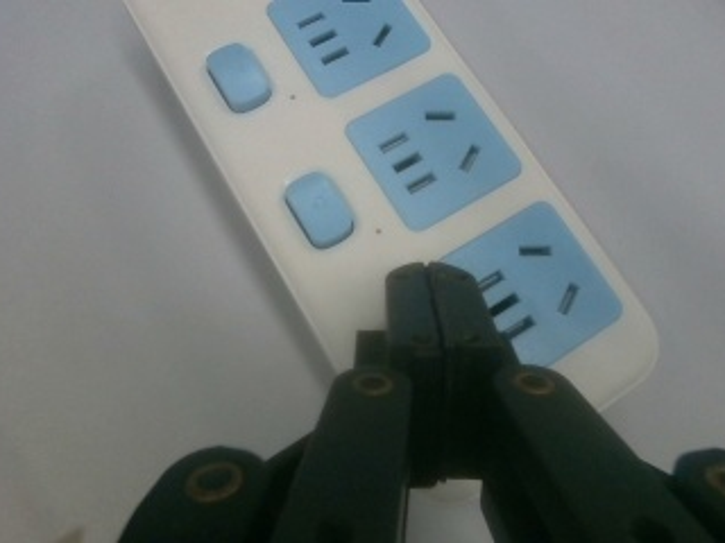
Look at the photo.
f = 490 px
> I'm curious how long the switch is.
~1.9 centimetres
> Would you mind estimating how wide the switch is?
~1.3 centimetres
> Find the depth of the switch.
~11.8 centimetres
